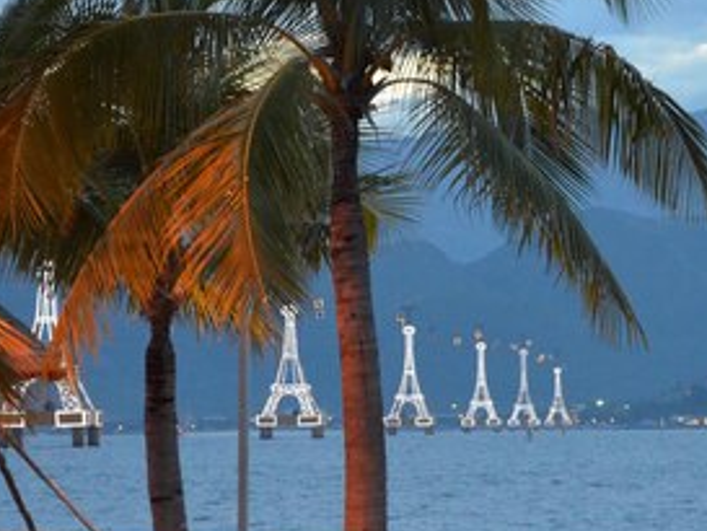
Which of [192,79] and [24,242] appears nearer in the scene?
[192,79]

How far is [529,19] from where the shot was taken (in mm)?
17025

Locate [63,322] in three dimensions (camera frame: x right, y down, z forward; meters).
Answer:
(-1.74, 0.34, 16.43)

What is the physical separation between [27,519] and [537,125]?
6121 millimetres

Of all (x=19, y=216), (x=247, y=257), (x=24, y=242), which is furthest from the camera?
(x=24, y=242)

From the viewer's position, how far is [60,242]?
23271mm

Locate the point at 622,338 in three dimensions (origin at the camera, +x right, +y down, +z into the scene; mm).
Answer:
(1662, 448, 16699)

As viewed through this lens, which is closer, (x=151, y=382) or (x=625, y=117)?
(x=625, y=117)

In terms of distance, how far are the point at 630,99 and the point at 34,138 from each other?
374 centimetres

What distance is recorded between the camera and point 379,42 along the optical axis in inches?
652

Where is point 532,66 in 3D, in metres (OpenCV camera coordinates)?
(1.12, -1.25, 16.89)

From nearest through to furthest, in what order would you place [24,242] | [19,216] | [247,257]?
1. [247,257]
2. [19,216]
3. [24,242]

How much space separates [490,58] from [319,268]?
8.82m

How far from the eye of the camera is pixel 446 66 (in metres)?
16.9

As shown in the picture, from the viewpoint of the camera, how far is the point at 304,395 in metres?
67.3

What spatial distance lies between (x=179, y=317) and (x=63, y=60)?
816 centimetres

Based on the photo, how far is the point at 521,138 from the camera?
17329 mm

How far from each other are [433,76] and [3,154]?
108 inches

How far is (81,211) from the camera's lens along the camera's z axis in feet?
75.6

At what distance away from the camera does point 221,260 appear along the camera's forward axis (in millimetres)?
15614

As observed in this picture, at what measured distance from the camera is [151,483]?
79.5ft

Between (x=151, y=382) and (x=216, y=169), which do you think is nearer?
(x=216, y=169)

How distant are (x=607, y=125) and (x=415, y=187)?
9329mm
